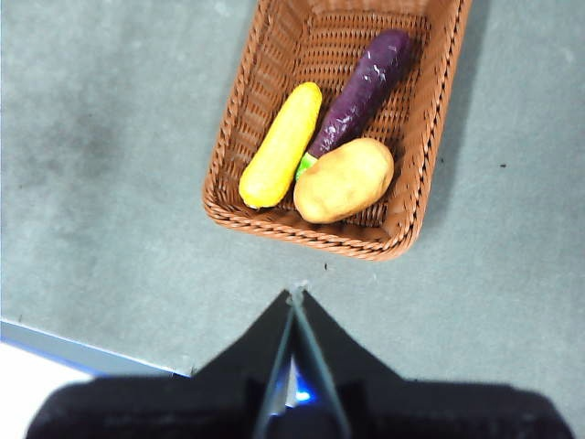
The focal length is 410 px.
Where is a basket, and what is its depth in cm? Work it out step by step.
Pixel: (274, 219)
Endpoints: (231, 89), (441, 135)
Size in pixels = √((441 − 231)² + (135 − 89)²) = 215 px
Actual size ≈ 19.5 cm
Distance = focal length × actual size ÷ size in pixels = 410 × 19.5 ÷ 215 = 37.2 cm
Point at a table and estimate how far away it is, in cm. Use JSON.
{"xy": [110, 182], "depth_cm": 47.1}
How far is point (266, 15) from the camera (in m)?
0.401
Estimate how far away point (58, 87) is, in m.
0.520
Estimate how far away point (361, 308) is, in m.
0.380
